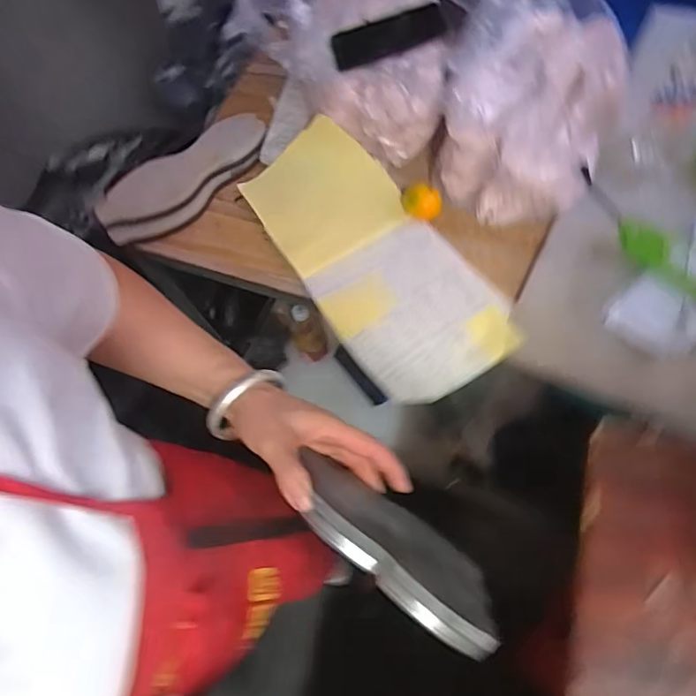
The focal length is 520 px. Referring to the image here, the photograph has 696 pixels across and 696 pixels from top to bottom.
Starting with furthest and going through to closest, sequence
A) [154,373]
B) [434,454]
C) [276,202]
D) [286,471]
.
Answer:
[434,454]
[276,202]
[154,373]
[286,471]

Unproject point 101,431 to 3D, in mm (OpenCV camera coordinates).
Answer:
(-138, 47, 293)

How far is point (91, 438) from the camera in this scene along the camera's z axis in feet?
0.930

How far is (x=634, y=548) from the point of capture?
38.1cm

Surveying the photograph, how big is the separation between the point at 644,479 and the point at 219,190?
70.5 cm

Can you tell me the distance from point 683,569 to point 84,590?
15.23 inches

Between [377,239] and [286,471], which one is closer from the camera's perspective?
[286,471]

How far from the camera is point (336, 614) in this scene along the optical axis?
1196mm

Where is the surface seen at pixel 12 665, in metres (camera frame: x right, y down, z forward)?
(-0.153, 0.145, 0.239)

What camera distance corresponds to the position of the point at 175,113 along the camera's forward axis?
6.079 ft

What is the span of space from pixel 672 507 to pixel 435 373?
335 mm

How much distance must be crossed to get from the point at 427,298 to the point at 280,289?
0.689 ft

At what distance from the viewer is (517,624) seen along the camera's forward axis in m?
1.100

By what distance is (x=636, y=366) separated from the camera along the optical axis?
63.5cm

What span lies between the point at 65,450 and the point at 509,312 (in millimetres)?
549

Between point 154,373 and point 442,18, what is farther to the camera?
point 442,18

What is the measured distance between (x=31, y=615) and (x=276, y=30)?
0.762m

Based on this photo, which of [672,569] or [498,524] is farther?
[498,524]

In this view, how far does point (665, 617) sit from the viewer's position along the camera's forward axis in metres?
0.362

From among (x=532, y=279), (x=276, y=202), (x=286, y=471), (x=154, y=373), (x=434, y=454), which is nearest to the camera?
(x=286, y=471)

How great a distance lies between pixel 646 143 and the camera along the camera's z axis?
0.719 m

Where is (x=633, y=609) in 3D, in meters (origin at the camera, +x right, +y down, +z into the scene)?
(0.201, 0.184, 0.367)

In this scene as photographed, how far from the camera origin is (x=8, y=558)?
0.763ft
